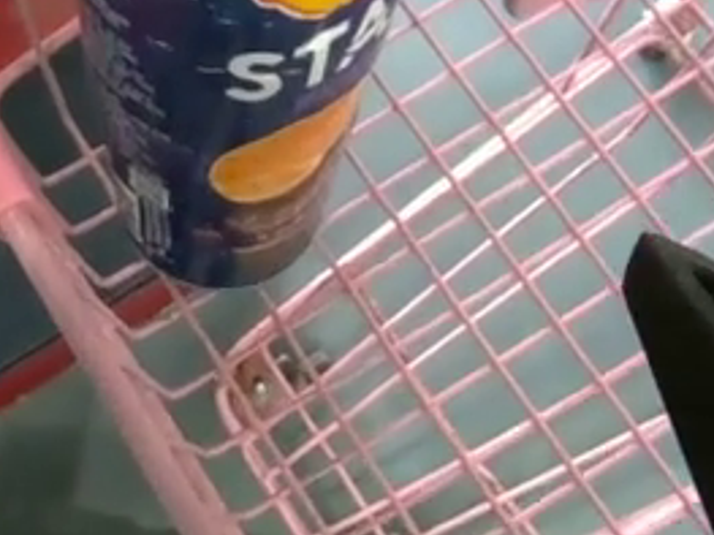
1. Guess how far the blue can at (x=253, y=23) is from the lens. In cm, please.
14.9 cm
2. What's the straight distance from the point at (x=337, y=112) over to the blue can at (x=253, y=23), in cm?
5.2 cm
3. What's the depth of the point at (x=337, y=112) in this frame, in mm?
199 mm
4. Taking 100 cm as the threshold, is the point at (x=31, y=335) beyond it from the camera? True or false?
False
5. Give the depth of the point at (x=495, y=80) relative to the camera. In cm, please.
101.0 cm
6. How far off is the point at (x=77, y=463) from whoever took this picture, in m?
0.830 m
